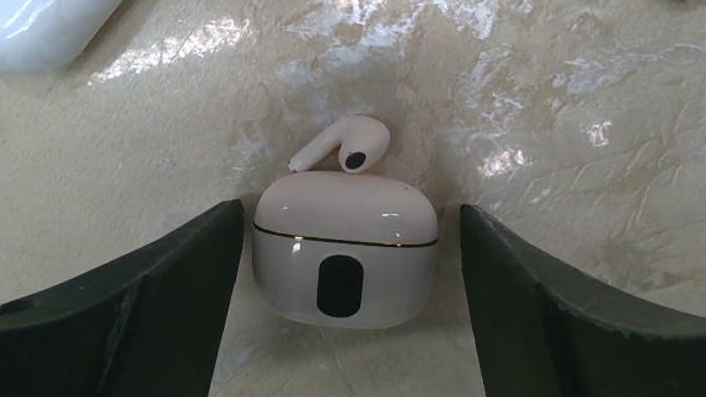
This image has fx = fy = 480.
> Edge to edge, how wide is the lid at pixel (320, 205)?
0.018 meters.
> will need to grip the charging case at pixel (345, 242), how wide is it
0.051 meters.
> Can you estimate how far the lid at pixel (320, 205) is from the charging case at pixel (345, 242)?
0.012 meters.
